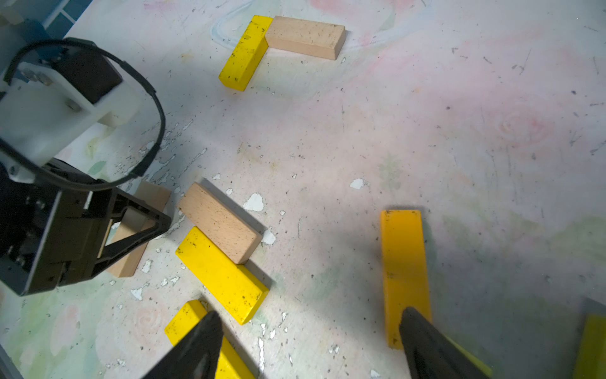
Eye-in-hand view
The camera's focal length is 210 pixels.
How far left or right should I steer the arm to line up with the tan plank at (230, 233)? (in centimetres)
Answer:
For the tan plank at (230, 233): 6.9 centimetres to the left.
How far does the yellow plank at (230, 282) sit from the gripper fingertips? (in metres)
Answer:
Approximately 0.108 metres.
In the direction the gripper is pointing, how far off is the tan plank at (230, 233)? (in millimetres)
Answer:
Approximately 95 millimetres.
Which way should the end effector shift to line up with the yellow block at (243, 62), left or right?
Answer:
Left, no doubt.
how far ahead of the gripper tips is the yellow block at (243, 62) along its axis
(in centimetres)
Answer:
Approx. 22.5 centimetres.
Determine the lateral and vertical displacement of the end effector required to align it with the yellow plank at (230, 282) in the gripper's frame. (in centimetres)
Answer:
To line the gripper up with the yellow plank at (230, 282) in its own frame, it should move 6.4 centimetres to the left and 5.4 centimetres down.
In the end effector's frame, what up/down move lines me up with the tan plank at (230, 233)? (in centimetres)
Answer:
In the gripper's own frame, the vertical correction needed to align with the tan plank at (230, 233) is 2.7 centimetres down.
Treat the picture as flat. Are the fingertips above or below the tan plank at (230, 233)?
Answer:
The fingertips appear below the tan plank at (230, 233) in the picture.
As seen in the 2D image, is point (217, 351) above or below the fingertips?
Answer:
In the 2D image, point (217, 351) is below the fingertips.
